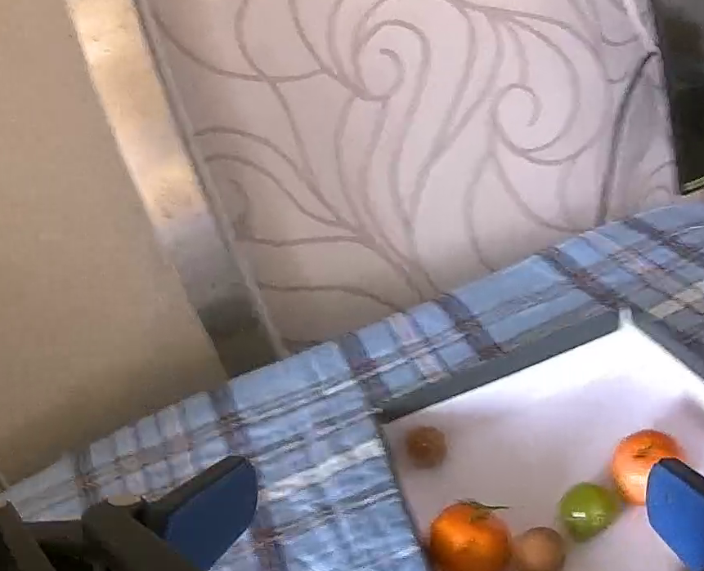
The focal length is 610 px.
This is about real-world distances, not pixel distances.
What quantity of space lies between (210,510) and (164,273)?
424 millimetres

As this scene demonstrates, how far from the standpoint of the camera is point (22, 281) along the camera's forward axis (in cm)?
48.9

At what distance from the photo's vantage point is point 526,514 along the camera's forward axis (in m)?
0.284

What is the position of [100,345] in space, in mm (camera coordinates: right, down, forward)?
(-232, 51, 525)

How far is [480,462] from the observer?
329 mm

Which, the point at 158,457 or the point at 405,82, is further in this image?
the point at 405,82

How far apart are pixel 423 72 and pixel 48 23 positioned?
0.347m

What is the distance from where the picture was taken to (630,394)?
33.0cm

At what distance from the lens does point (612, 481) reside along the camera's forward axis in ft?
0.916

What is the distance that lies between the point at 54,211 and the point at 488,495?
41.0cm

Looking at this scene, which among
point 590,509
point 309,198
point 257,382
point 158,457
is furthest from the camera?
point 309,198

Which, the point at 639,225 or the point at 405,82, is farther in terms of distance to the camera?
the point at 405,82

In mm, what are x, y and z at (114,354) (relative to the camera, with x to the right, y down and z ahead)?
(-220, 60, 533)

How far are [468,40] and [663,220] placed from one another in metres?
0.254

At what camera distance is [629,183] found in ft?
2.134

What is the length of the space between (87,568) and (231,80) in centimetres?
49.5

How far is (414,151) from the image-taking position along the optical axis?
0.586 m

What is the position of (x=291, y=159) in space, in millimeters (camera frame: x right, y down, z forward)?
(-58, -117, 562)

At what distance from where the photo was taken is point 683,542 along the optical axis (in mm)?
101

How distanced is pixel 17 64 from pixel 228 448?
1.160 feet

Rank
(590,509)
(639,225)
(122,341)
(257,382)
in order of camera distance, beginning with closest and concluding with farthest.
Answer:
(590,509)
(257,382)
(639,225)
(122,341)

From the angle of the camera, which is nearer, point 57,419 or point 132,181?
point 132,181

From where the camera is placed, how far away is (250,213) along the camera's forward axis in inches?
22.49
